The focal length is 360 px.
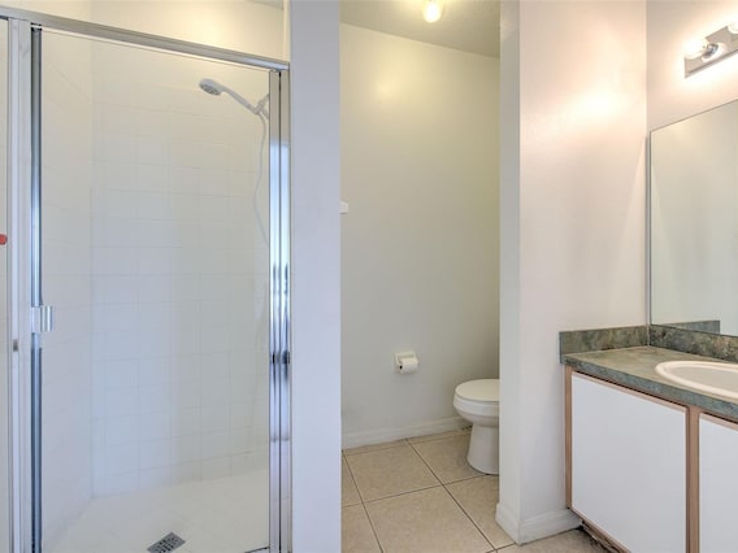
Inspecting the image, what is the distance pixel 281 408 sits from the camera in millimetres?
1275

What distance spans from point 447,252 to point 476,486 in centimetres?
143

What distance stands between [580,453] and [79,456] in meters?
2.15

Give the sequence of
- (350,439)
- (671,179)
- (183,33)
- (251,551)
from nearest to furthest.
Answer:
(251,551)
(671,179)
(183,33)
(350,439)

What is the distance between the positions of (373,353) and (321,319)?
1201 mm

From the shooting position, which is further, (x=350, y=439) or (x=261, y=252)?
(x=350, y=439)

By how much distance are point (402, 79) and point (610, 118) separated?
132cm

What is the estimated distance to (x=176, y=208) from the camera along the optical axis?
179 cm

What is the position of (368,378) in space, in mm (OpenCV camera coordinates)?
(-1, 670, 2388)

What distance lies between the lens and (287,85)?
1252mm

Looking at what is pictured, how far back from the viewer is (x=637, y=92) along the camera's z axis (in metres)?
1.69

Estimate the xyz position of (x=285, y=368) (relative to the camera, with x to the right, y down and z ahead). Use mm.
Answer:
(-292, 320, 1279)

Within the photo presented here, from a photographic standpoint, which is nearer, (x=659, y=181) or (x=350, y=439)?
(x=659, y=181)

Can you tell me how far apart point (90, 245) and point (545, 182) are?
2.04 metres

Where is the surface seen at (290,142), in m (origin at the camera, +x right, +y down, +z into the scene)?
(-0.27, -0.46, 1.24)

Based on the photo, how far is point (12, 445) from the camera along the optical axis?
3.92 feet

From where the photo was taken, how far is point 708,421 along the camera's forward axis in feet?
3.47

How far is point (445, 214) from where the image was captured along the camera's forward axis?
2540 mm

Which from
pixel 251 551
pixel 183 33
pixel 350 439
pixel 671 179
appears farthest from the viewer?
pixel 350 439

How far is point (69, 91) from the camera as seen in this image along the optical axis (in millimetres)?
1495

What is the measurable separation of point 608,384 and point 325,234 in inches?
47.9

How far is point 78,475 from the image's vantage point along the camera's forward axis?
5.27ft

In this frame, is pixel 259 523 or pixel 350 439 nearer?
pixel 259 523
